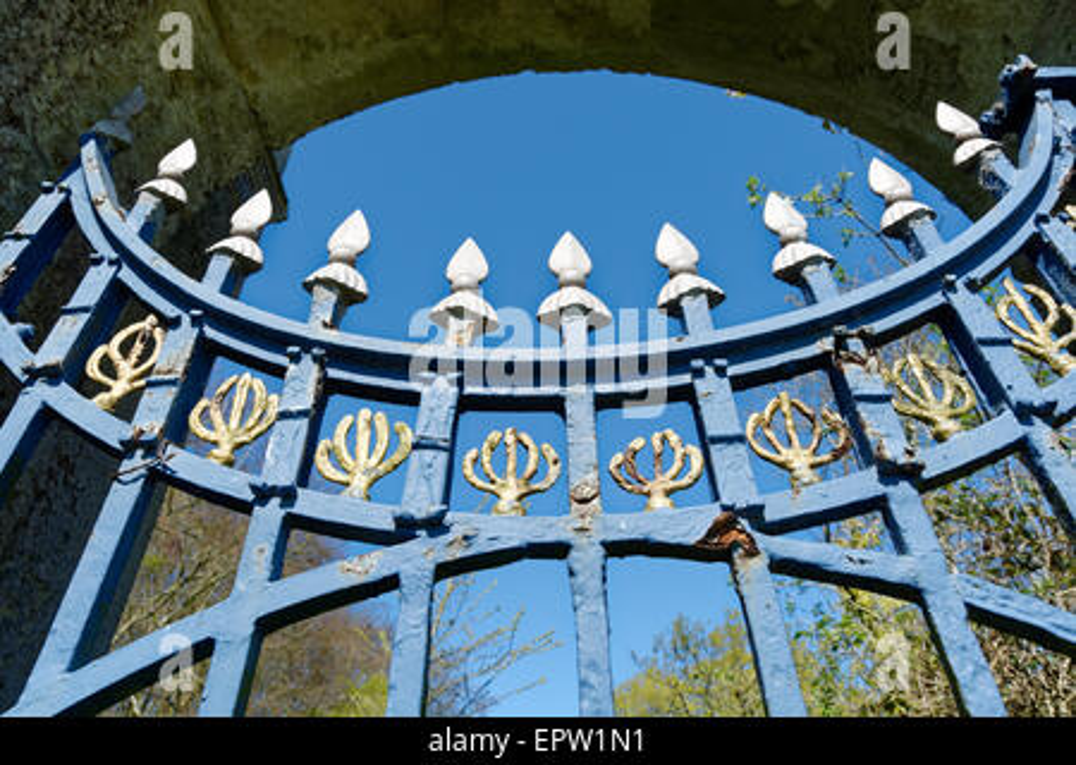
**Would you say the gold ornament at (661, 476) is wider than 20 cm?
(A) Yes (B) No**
B

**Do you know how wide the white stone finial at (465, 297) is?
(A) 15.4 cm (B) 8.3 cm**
B

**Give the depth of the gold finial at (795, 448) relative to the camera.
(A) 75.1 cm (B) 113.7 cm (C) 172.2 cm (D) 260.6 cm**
B

